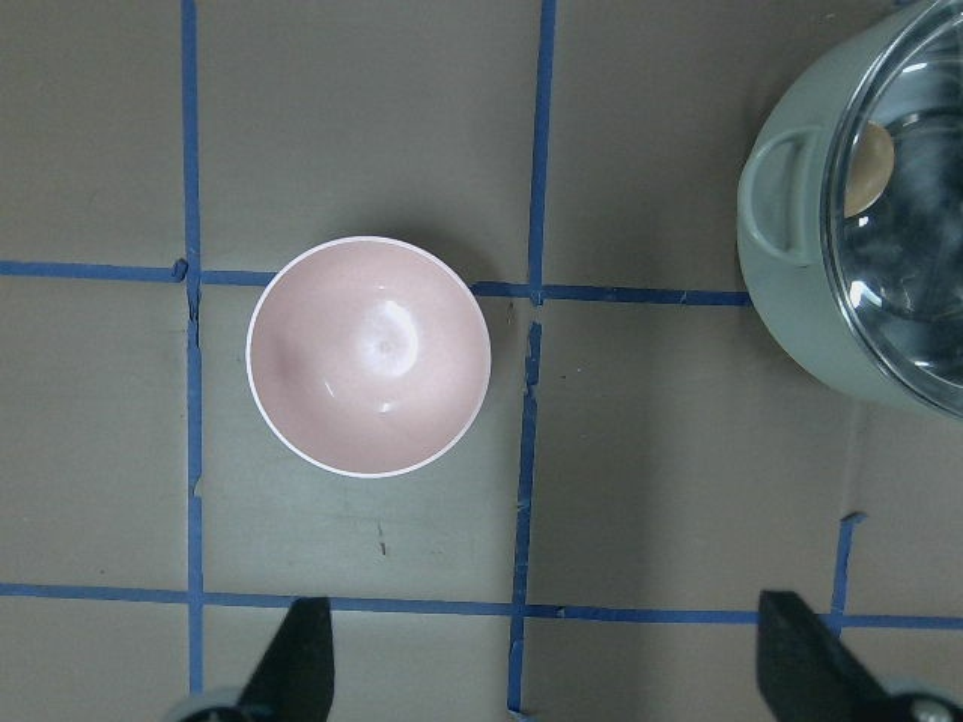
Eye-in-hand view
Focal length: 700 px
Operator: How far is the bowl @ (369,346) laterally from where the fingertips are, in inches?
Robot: Probably 3.7 inches left.
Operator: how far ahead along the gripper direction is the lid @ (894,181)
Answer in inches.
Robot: The lid @ (894,181) is 11.8 inches ahead.
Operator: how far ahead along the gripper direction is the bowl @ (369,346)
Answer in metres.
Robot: 0.333 metres forward.
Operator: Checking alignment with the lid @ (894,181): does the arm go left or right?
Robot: Hmm, right.
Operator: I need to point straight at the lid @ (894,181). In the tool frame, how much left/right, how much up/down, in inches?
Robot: The gripper should go 9.8 inches right and 5.6 inches up.
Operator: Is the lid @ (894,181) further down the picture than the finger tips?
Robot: No.
